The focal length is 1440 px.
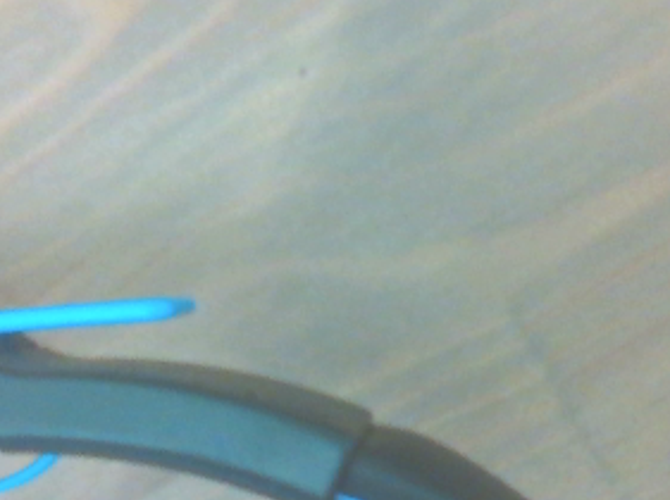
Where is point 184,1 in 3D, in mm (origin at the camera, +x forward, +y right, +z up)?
(185, -19, 31)

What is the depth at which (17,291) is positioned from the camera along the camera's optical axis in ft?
0.611

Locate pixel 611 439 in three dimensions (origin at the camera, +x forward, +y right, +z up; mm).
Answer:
(181, 35, -24)

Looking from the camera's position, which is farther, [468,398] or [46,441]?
[468,398]

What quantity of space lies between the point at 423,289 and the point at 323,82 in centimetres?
2.9

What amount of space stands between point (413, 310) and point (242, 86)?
0.118 ft

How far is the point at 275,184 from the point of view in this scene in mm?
184

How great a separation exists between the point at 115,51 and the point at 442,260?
49mm

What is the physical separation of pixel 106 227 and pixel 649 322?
0.070 meters

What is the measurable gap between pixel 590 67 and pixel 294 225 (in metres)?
0.042

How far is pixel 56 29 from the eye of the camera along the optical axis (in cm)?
18.7

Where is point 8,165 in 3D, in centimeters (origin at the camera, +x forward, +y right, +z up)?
(18.7, -4.2, 1.1)

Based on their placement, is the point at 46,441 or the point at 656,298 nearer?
the point at 46,441

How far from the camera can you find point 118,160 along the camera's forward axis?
186 mm

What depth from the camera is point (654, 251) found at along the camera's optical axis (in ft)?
0.591

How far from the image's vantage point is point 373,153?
0.183 metres

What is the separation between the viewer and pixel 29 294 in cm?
18.6

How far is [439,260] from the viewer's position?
183 millimetres

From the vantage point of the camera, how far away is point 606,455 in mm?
181

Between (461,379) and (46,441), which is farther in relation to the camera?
(461,379)
